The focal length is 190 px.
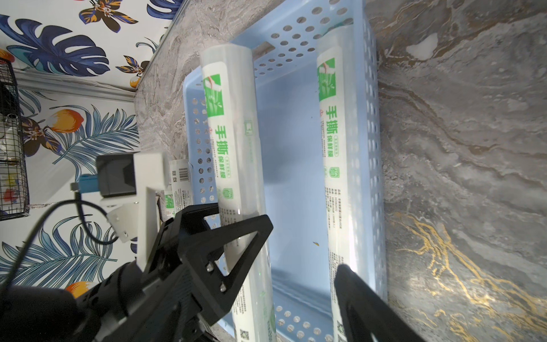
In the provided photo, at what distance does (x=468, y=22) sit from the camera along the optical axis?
0.494 feet

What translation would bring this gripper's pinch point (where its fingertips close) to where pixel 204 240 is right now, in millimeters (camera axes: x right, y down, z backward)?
(-51, 6, -64)

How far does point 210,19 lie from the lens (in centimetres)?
37.4

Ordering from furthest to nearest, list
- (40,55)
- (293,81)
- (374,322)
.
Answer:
(40,55)
(293,81)
(374,322)

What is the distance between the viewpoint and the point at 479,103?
0.490 ft

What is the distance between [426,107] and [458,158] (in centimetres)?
4.8

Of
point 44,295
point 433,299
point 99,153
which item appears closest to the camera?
point 44,295

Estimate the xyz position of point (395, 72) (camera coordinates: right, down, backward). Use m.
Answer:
(0.125, -0.085, -0.183)

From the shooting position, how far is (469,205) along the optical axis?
6.19 inches

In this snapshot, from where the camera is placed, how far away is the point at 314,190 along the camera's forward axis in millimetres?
246

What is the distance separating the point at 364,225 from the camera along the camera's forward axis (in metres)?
0.14

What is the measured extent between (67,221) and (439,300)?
0.92 meters

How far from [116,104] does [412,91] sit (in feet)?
3.16

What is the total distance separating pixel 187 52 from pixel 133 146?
1.773ft

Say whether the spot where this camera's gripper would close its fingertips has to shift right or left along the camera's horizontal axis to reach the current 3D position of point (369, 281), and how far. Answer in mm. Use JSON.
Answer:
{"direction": "right", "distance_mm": 75}

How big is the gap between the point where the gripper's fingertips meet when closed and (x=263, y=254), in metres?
0.11

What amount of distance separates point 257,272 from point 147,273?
0.332ft

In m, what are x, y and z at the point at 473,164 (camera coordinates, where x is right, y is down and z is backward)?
(0.168, -0.002, -0.154)

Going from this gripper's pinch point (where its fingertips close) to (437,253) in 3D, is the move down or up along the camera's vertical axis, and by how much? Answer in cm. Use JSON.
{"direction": "down", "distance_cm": 2.2}

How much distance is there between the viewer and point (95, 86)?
70.8 cm

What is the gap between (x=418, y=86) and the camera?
0.17 metres

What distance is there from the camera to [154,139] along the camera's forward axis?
2.004 ft

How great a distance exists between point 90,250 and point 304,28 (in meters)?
0.88

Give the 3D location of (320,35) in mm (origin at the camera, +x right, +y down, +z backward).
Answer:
(55, -122, -189)

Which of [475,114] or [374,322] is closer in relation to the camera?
[374,322]

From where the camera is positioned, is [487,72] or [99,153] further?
[99,153]

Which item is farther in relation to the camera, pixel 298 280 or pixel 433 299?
pixel 298 280
